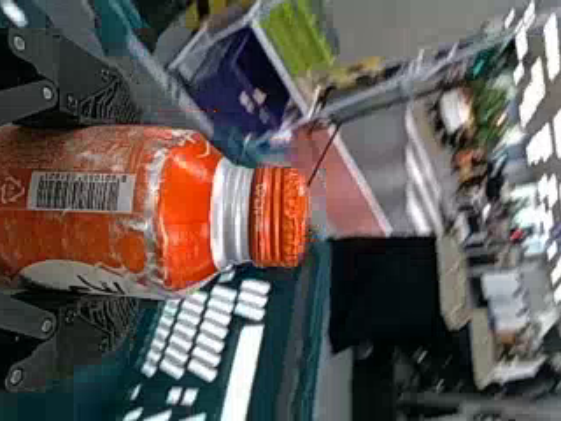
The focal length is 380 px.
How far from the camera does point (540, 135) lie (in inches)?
136.00

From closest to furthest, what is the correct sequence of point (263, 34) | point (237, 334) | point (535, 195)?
1. point (237, 334)
2. point (263, 34)
3. point (535, 195)

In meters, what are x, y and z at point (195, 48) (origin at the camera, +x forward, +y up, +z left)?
(1.759, 0.757, 0.397)

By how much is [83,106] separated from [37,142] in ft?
0.076

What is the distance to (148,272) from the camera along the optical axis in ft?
0.434

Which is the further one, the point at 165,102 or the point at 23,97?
the point at 165,102

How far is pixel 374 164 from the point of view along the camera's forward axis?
3.689 m

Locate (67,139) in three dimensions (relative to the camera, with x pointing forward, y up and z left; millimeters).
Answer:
(143, 27, 81)

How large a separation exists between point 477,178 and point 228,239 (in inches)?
160.43

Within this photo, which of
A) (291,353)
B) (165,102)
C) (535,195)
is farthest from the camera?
(535,195)

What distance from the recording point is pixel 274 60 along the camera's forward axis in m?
1.647

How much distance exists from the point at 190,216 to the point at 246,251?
25 mm

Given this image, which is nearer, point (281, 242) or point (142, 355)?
point (281, 242)

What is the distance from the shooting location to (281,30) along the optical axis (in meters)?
1.613

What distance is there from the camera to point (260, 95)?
5.909ft

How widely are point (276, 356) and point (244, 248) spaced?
0.225 meters

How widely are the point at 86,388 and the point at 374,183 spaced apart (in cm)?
361.9

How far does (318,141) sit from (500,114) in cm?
200.6

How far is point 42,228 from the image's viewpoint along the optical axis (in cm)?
13.6

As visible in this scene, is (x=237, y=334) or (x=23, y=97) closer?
(x=23, y=97)

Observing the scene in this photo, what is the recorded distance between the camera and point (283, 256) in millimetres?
143

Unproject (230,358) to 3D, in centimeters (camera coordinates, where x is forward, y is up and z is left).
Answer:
(36.6, -14.3, 4.8)

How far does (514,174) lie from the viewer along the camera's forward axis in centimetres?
354.7
